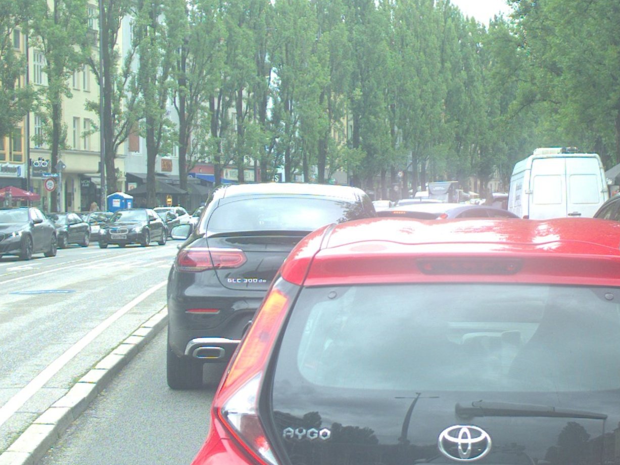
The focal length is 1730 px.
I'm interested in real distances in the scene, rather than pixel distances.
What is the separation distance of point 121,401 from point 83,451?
2.35 meters

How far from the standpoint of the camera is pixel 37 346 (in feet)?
53.6

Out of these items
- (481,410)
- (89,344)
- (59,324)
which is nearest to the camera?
(481,410)

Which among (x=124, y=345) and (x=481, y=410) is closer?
(x=481, y=410)

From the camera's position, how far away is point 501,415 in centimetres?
518

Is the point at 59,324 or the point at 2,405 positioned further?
the point at 59,324

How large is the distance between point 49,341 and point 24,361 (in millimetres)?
2201

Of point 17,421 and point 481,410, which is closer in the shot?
point 481,410

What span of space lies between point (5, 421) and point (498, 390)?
6.03m

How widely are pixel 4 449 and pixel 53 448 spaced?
1.03ft

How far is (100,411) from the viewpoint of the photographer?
40.1ft

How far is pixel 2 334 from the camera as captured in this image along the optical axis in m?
17.8

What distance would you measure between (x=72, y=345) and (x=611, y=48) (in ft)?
124

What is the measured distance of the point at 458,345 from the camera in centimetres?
552

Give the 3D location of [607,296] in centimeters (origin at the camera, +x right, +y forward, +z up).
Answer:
(79, 457, -17)

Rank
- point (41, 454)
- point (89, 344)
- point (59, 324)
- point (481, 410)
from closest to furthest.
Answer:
point (481, 410) → point (41, 454) → point (89, 344) → point (59, 324)

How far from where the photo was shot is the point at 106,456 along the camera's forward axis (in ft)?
33.5

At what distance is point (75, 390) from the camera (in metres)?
12.7

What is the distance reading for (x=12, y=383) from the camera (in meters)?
13.1

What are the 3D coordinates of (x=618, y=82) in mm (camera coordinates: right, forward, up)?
(9407, 52595, 4554)

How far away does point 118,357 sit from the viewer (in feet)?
50.2

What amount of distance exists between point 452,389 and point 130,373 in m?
9.56

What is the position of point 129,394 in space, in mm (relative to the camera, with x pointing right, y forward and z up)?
(-1337, 12858, -1192)
